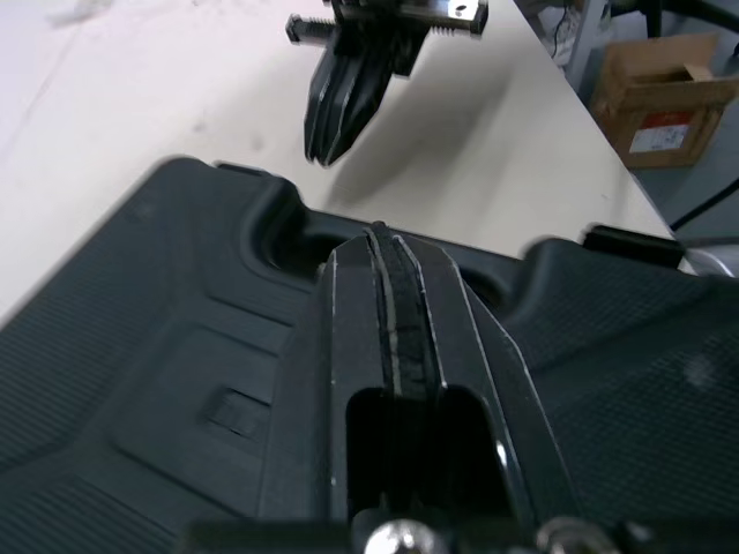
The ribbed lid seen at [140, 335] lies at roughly 15.9cm from the camera.
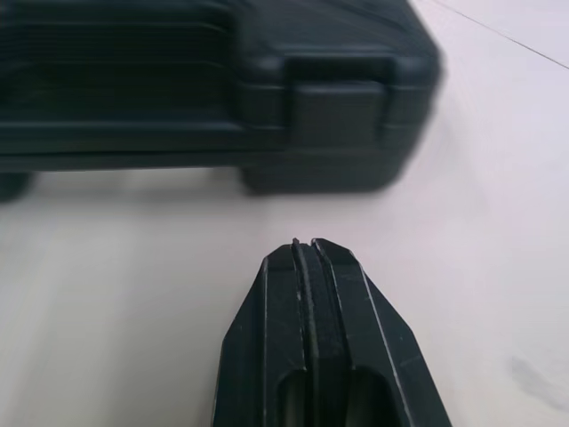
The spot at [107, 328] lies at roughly 9.5cm from the camera.
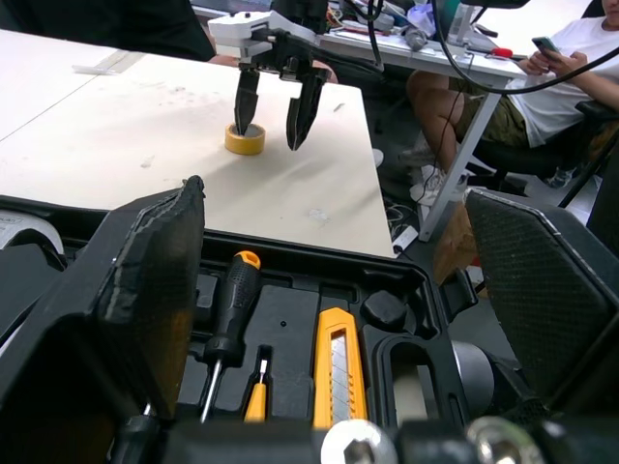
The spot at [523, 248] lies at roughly 7.3cm from the camera.
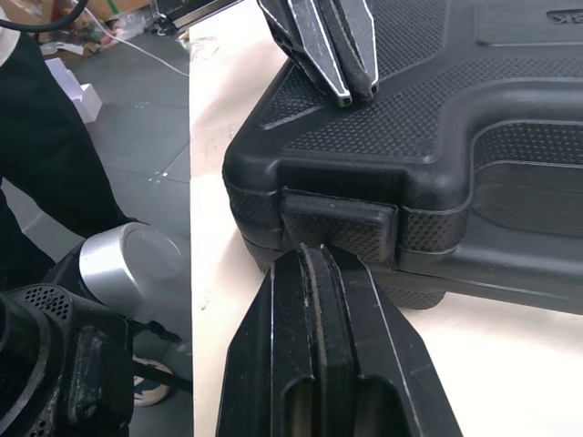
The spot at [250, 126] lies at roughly 10.8cm from the camera.
